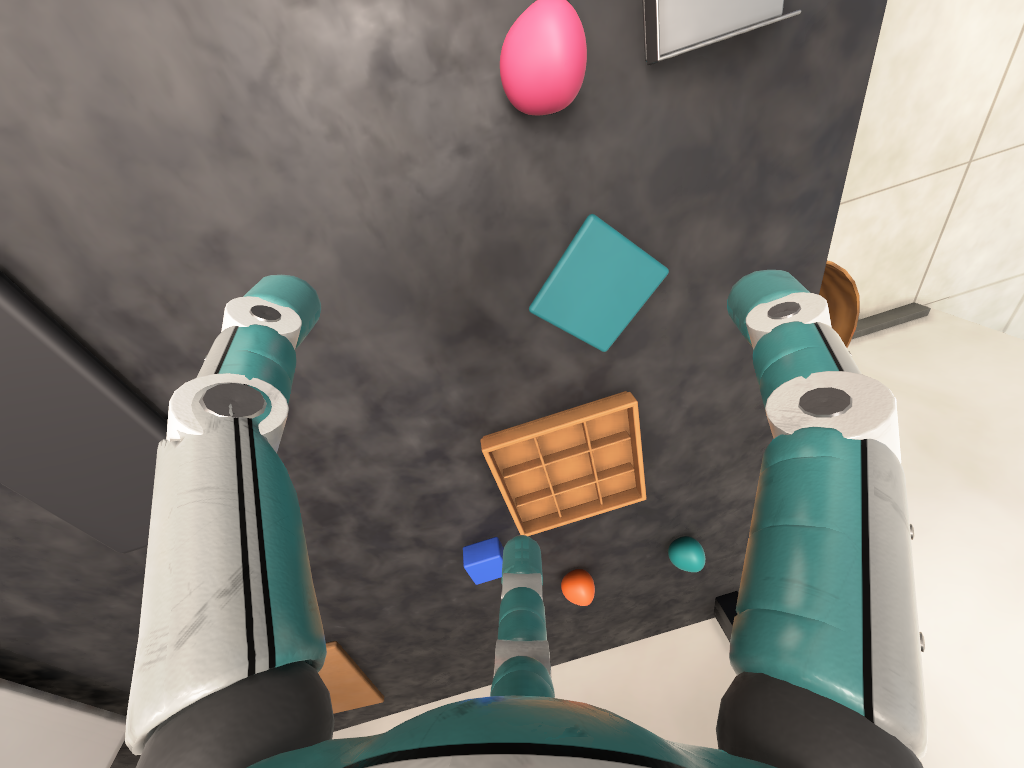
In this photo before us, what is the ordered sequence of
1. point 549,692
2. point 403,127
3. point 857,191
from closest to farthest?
point 549,692, point 403,127, point 857,191

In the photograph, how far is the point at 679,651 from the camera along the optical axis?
0.776 meters

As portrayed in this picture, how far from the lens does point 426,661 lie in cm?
66.6

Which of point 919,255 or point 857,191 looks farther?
point 919,255

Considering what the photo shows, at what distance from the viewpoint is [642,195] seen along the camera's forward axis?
0.281 metres

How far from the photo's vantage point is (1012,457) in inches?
35.41

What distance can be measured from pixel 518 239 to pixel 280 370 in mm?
237

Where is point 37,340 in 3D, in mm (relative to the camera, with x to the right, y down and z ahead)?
(-329, -30, 254)

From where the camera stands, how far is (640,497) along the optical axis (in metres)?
0.456

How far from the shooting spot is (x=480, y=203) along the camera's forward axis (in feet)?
0.874

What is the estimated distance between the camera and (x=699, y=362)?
0.380 metres

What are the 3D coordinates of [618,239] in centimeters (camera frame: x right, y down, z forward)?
(8.4, -11.4, 28.8)

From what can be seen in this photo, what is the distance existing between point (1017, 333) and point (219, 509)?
2.680 meters

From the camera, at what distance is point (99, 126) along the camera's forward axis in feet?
0.699

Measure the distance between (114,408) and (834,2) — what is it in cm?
58.6

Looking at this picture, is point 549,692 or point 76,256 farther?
point 76,256

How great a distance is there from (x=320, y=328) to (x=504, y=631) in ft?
0.866

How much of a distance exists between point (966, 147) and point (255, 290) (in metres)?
1.856

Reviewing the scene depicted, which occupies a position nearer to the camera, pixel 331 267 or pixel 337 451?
pixel 331 267

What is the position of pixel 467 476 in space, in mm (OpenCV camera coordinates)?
(-51, 106, 419)

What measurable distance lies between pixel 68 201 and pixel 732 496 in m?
0.718

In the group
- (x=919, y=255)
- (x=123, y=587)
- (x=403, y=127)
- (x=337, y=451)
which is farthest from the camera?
(x=919, y=255)

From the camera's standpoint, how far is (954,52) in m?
0.946
